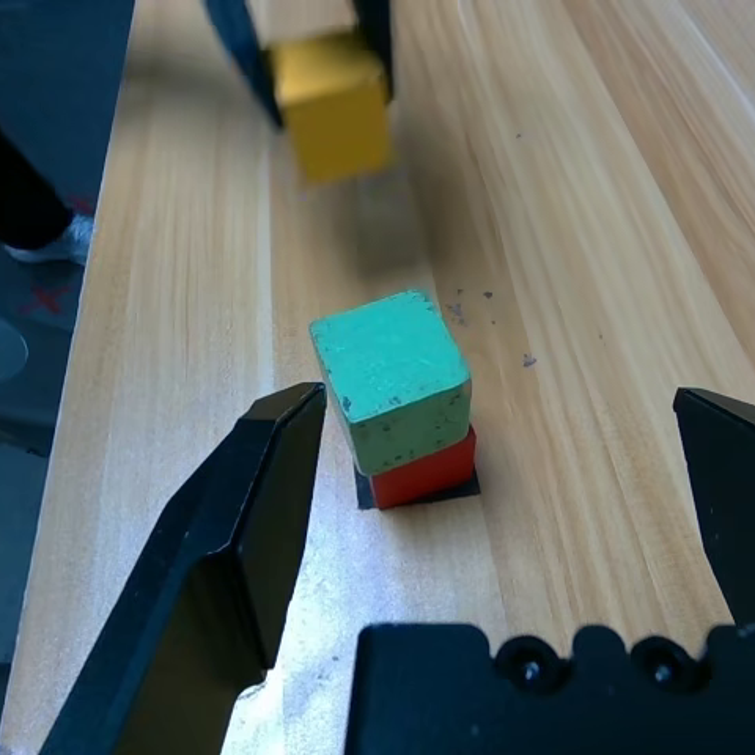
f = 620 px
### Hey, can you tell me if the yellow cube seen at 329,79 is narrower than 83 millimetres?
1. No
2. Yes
2

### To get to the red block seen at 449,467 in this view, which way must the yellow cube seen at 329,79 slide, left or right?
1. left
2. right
2

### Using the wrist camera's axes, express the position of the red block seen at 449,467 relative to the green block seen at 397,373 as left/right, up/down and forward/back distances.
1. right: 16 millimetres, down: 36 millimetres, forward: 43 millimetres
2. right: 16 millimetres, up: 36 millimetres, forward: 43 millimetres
1

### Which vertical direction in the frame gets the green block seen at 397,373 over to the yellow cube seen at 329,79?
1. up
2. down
1

